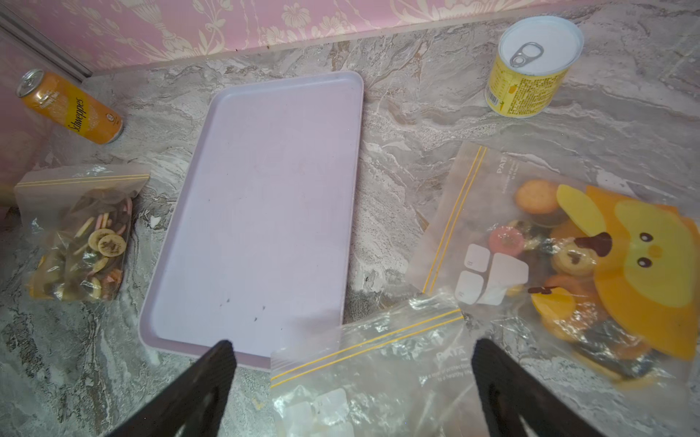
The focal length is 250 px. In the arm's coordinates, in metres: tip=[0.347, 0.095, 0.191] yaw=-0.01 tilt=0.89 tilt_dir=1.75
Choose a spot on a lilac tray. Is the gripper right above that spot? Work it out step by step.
Lilac tray: pixel (249, 281)
Spot straight below the gripper: (386, 339)
Offset right in the picture ≈ -0.172 m
Offset up in the picture ≈ 0.056 m
Picture right, in the arm's axes = (cos(yaw), sin(yaw)) = (cos(-0.01), sin(-0.01)) = (1.000, -0.010)
Picture up, in the arm's axes = (-sin(yaw), cos(yaw)) = (0.010, 1.000)
Move = offset right × picture right + offset up × picture up = -0.172 × (1.000, -0.010) + 0.056 × (0.010, 1.000) = (-0.171, 0.058) m
Target = tip + move = (0.347, 0.095) + (-0.171, 0.058) = (0.176, 0.153) m
Distance to move = √((-0.171)² + 0.058²) = 0.181 m
Lined up (within 0.02 m)? 0.181 ≥ 0.02, so no
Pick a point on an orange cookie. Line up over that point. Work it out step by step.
Orange cookie: pixel (536, 195)
Spot straight below the gripper: (386, 339)
Offset right in the picture ≈ 0.156 m
Offset up in the picture ≈ 0.126 m
Picture right, in the arm's axes = (cos(yaw), sin(yaw)) = (cos(-0.01), sin(-0.01)) = (1.000, -0.010)
Picture up, in the arm's axes = (-sin(yaw), cos(yaw)) = (0.010, 1.000)
Move = offset right × picture right + offset up × picture up = 0.156 × (1.000, -0.010) + 0.126 × (0.010, 1.000) = (0.157, 0.124) m
Target = tip + move = (0.347, 0.095) + (0.157, 0.124) = (0.504, 0.219) m
Distance to move = √(0.157² + 0.124²) = 0.200 m
Already lined up (within 0.02 m)? 0.200 ≥ 0.02, so no
